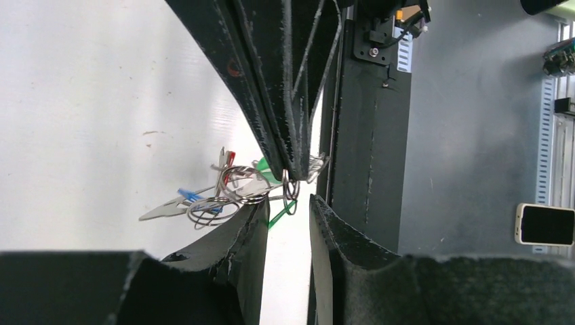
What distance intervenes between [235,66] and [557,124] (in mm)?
784

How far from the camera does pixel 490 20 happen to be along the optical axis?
0.561 meters

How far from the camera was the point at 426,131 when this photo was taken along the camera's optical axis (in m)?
0.510

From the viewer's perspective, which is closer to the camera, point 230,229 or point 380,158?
point 230,229

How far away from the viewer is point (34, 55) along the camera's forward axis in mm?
332

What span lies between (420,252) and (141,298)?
0.546m

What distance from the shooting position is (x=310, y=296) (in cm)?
43.7

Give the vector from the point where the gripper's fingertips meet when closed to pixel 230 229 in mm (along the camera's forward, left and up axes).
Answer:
(-53, 18, -3)

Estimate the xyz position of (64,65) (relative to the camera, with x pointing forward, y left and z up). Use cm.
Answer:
(34.0, 26.6, 11.7)

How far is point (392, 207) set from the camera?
0.483 metres

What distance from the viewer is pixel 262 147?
12.5 cm

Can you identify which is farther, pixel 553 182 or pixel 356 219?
pixel 553 182

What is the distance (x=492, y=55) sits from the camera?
56.3cm

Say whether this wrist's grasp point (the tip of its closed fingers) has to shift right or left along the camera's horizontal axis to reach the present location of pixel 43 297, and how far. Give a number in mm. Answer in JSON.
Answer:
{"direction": "left", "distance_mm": 25}

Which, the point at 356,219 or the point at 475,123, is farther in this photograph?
the point at 475,123

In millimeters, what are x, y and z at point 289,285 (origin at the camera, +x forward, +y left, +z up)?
(427, 2, -175)

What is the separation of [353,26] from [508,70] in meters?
0.355

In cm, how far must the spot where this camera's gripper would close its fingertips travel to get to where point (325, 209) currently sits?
3.5

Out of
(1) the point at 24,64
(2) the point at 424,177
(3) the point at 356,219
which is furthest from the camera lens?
(2) the point at 424,177

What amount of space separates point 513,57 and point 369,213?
0.447m

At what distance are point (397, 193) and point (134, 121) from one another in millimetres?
404

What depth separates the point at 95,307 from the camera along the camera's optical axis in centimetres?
3.0

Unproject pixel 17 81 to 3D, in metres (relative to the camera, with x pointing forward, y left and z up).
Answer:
(0.327, 0.308, 0.094)

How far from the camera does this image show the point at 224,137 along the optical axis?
397mm

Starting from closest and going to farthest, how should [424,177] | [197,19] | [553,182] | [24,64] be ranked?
[197,19]
[24,64]
[424,177]
[553,182]

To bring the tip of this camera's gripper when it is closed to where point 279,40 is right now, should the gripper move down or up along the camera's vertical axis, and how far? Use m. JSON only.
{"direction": "up", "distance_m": 0.059}

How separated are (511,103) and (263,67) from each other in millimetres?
661
